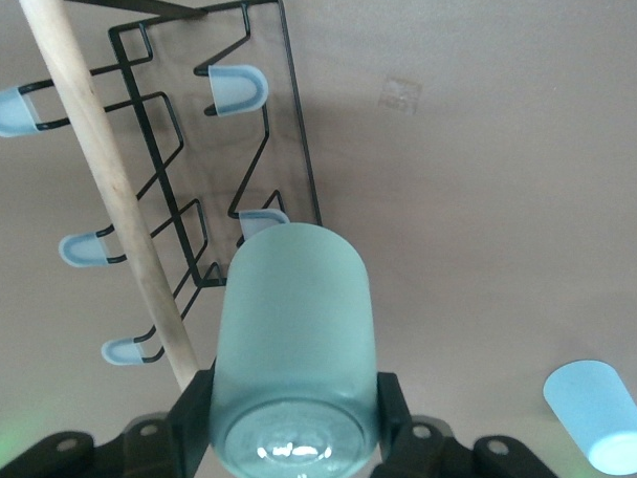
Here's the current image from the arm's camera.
Q1. I want to know how far the point at (482,326) is from the camera. Report lengths in inches.
A1. 15.8 inches

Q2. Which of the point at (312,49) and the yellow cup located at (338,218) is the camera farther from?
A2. no yellow cup in this image

Q3. Give the depth of the point at (546,125) relative to the camera. Report lengths in inches.
A3. 12.4 inches

Q4. Say the depth of the pale green plastic cup. Report lengths in inches.
A4. 5.1 inches

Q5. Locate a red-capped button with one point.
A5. not in frame

Q6. Locate a light blue cup and estimate the distance from the camera (inches).
A6. (598,415), 14.2 inches

